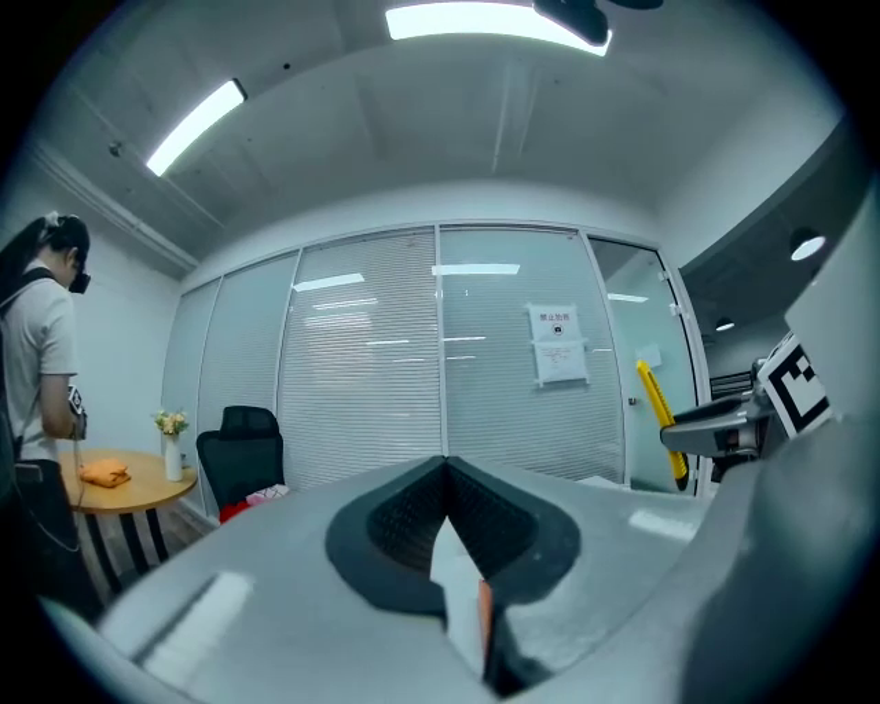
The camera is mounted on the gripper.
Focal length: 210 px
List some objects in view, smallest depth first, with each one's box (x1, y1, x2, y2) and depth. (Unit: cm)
white paper sign: [535, 341, 588, 384]; 107.7 cm
white paper sign: [528, 305, 583, 342]; 112.2 cm

